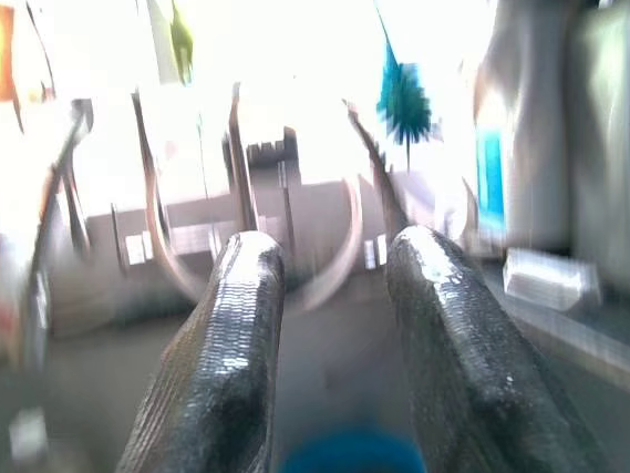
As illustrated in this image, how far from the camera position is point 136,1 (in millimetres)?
447

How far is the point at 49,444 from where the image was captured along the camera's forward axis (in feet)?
1.352

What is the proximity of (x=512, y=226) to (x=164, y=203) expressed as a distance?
0.372 meters

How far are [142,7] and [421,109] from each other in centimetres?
30.5

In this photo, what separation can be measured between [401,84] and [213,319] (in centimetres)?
35.8

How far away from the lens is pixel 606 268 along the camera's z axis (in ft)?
1.266

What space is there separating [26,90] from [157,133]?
0.154 meters

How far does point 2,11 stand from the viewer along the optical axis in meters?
0.449

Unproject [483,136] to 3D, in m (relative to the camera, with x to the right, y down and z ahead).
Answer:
(0.180, -0.107, 0.477)

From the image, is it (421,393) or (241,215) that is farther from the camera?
(241,215)

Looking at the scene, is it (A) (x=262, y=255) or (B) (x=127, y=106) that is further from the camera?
(B) (x=127, y=106)

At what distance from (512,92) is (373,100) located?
14.6cm

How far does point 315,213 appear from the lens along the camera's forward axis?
51.9 centimetres

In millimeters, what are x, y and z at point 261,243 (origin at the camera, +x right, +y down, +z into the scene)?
(-11, 1, 90)

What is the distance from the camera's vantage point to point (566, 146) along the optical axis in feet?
1.354

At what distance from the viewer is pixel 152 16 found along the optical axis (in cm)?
44.6

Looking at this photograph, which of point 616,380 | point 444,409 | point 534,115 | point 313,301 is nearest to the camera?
point 444,409

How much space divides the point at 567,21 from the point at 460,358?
452 mm

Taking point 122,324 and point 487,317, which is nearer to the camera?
point 487,317

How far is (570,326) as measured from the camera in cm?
33.9

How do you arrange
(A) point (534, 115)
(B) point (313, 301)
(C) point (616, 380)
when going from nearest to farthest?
(C) point (616, 380) → (A) point (534, 115) → (B) point (313, 301)

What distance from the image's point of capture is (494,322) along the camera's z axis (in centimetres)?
6.6

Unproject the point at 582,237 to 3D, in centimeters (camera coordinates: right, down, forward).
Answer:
(24.4, 0.1, 40.7)
